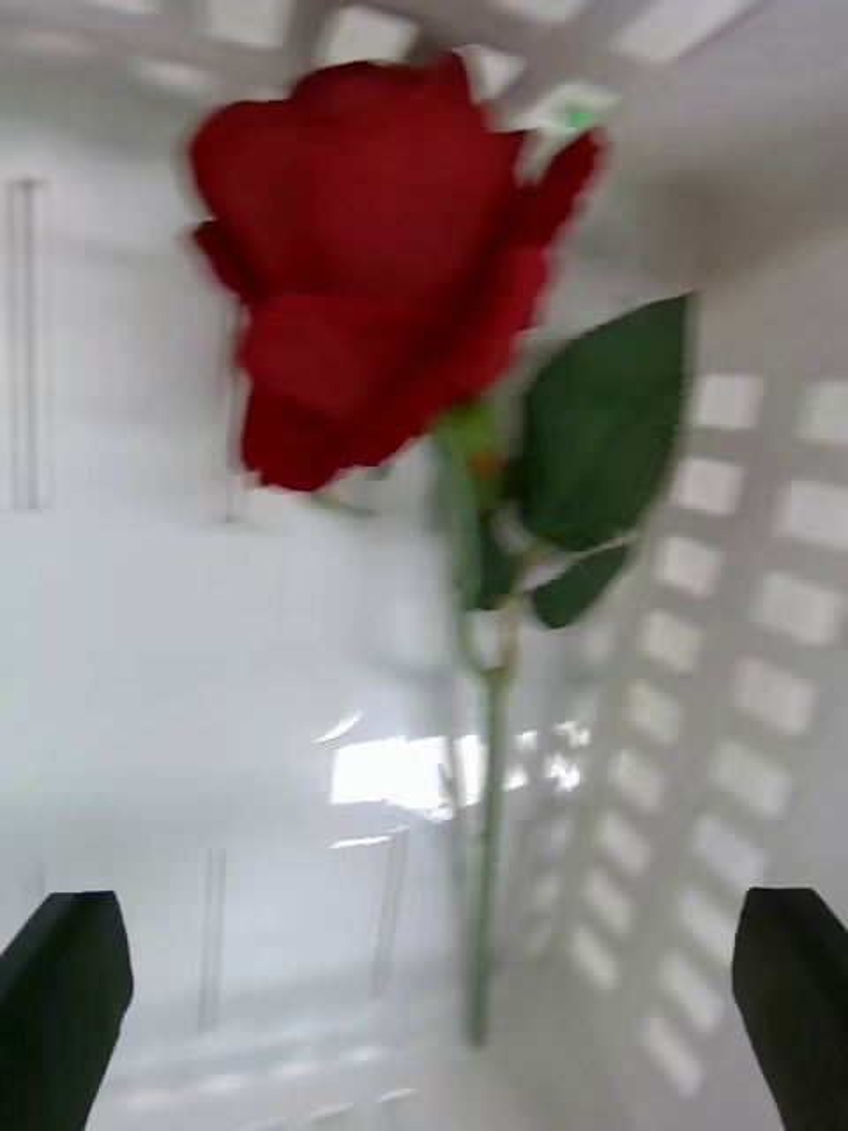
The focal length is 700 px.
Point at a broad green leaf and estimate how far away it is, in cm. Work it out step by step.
Location: (601, 430)
Endpoints: (576, 549), (619, 318)
Span in the image = √((619 − 576)² + (549 − 318)²) = 235 px
Actual span ≈ 6.8 cm
Depth = focal length × actual span / span in the image = 700 × 6.8 / 235 = 20.3 cm
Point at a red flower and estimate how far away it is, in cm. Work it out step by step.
Location: (375, 257)
Endpoints: (370, 64), (443, 408)
Span in the image = √((443 − 370)² + (408 − 64)²) = 352 px
Actual span ≈ 6.4 cm
Depth = focal length × actual span / span in the image = 700 × 6.4 / 352 = 12.7 cm
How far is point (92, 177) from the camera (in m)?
0.159
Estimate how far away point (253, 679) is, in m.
0.207
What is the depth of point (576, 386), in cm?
19.2
